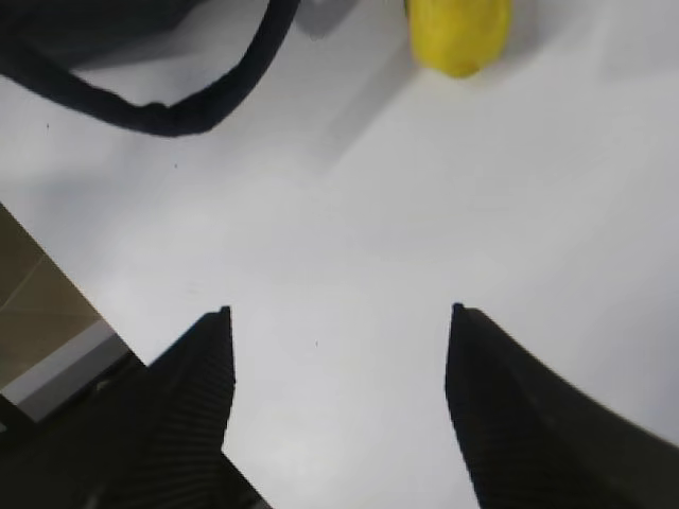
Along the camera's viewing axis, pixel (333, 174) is 26.7 cm out.
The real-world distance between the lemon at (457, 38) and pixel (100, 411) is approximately 19.0 cm.
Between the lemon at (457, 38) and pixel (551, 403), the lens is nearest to pixel (551, 403).
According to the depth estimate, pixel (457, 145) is 25.0 cm from the camera.
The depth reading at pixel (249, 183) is 27.8 cm.
